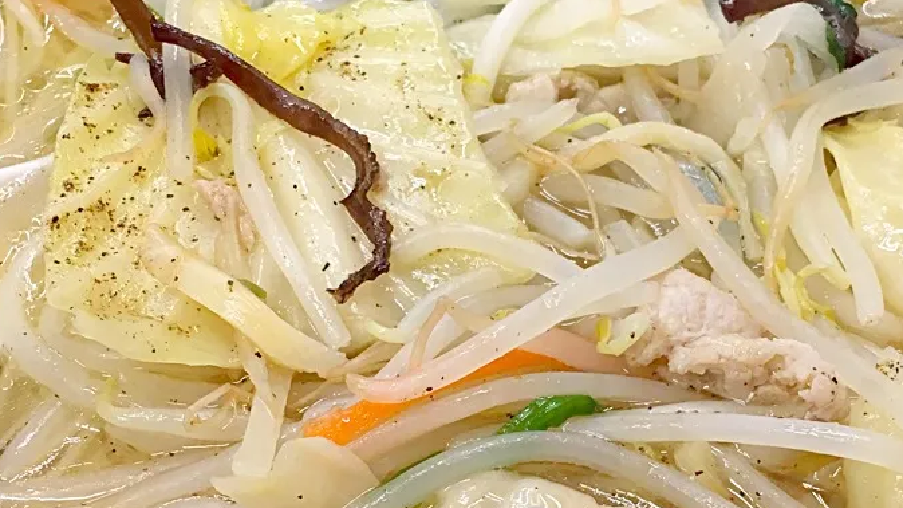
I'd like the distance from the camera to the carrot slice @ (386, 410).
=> 0.225 metres.
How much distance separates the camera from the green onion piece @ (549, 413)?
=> 0.228 metres.
